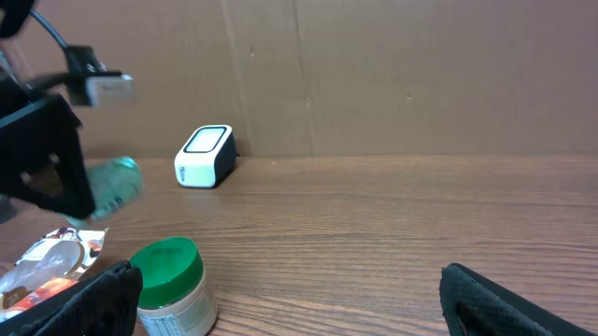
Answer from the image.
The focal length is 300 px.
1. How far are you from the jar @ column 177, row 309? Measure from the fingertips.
21.4 centimetres
